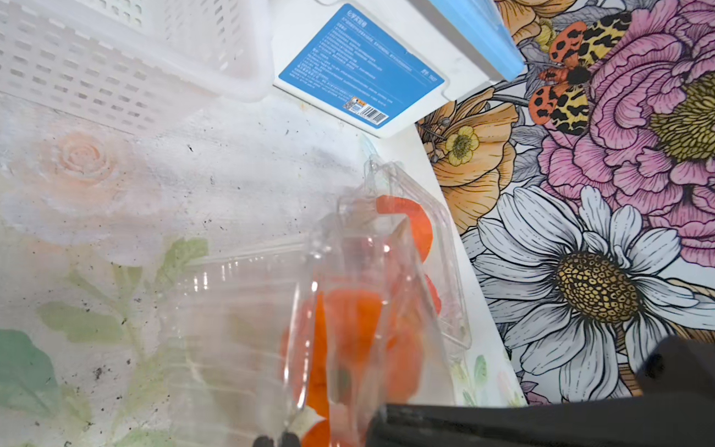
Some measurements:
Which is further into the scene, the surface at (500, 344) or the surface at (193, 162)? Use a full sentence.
Comparing how far the surface at (500, 344) and the surface at (193, 162) are from the camera, the farther is the surface at (500, 344).
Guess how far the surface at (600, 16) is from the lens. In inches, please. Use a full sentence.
The camera's distance to the surface at (600, 16) comes out to 24.9 inches.
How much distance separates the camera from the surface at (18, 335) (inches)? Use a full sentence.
From where the picture was taken, the surface at (18, 335) is about 5.9 inches away.
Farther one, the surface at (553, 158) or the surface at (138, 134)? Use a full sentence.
As for the surface at (553, 158) and the surface at (138, 134), the farther away is the surface at (553, 158).
